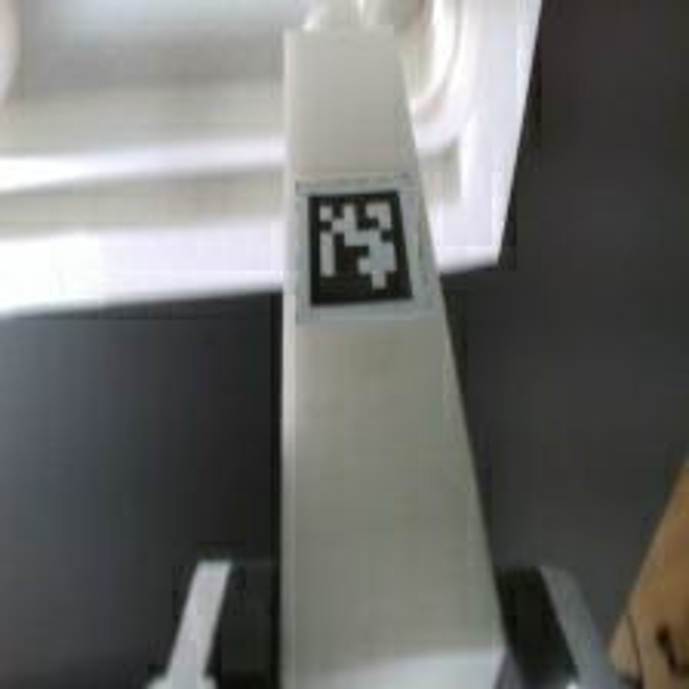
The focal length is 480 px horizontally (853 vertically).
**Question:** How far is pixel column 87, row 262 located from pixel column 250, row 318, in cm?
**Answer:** 8.1 centimetres

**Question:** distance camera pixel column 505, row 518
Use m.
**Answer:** 0.349 metres

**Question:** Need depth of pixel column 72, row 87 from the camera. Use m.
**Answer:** 0.199 metres

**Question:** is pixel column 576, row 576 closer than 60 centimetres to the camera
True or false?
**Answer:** True

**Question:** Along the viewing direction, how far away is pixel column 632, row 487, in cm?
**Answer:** 34.4 centimetres

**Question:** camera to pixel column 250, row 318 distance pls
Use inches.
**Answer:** 10.3 inches

